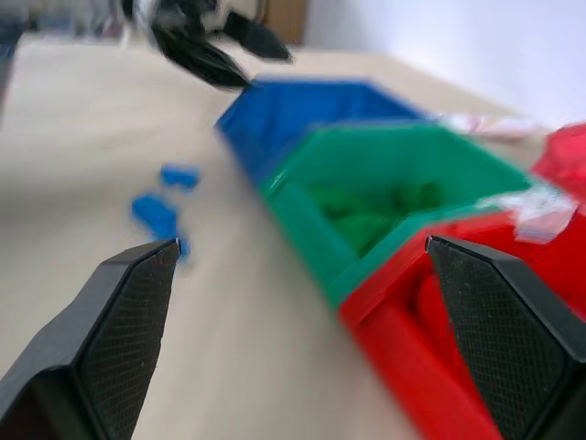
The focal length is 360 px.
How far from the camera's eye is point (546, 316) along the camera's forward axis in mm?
62

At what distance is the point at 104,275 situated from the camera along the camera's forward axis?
0.231 feet

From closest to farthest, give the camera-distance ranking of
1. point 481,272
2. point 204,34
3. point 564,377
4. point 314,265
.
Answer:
point 564,377
point 481,272
point 314,265
point 204,34

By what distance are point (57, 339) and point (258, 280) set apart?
18.8 centimetres

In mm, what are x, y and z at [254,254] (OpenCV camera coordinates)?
(-25, 26, 263)

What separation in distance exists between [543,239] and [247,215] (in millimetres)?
211

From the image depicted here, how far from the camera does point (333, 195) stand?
0.929 ft

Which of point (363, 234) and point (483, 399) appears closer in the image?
point (483, 399)

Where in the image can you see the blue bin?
(301, 114)

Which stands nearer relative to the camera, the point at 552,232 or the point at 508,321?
the point at 508,321

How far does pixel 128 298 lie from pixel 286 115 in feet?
1.086

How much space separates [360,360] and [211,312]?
0.299 ft

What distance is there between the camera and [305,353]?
0.202 m

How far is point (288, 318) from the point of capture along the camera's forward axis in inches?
8.68

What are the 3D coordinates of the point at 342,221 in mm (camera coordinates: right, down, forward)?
(39, 2, 265)

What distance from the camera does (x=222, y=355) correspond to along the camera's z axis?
19.9cm

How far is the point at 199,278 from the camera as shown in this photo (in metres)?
0.240

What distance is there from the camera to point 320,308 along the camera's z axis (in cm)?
22.9
